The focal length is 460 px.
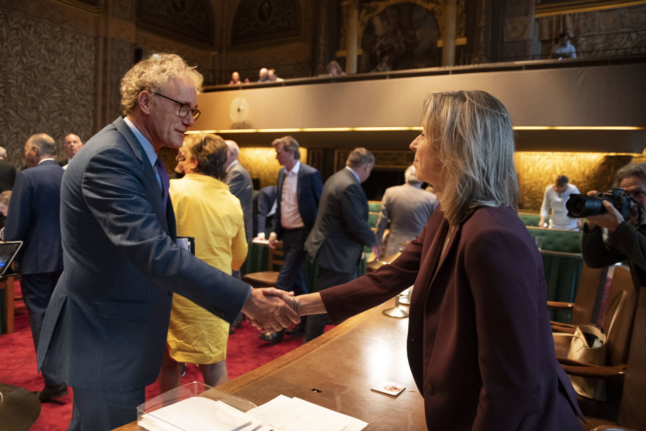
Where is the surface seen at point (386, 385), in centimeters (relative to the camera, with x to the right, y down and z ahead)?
(21, 55, 150)

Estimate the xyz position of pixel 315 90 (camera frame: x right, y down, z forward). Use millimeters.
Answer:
(-150, -2587, 9633)

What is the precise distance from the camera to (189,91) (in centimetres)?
163

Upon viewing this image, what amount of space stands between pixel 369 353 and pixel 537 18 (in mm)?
11750

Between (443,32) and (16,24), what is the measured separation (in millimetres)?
9630

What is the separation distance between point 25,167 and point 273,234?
307 inches

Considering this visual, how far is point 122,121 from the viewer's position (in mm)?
1511

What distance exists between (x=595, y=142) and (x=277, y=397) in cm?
919

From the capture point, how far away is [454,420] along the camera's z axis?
3.31 ft

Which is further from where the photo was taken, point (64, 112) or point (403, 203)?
point (64, 112)

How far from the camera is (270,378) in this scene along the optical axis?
1.48 meters

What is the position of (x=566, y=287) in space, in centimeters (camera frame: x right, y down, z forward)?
(246, 73, 469)

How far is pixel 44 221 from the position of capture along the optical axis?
3.33 m

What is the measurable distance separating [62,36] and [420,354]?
1207 cm

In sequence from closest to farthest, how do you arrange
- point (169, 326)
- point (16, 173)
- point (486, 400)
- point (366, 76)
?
1. point (486, 400)
2. point (169, 326)
3. point (16, 173)
4. point (366, 76)

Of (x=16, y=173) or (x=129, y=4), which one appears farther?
(x=129, y=4)

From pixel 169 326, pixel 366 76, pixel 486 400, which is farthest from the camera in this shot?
pixel 366 76

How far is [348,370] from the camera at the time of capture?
1600 millimetres

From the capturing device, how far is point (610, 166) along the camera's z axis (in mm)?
10133

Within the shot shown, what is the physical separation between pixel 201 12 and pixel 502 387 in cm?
1485

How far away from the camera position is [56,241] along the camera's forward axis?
334 centimetres

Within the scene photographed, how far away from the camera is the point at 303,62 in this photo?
1324 cm

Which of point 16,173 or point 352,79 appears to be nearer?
point 16,173
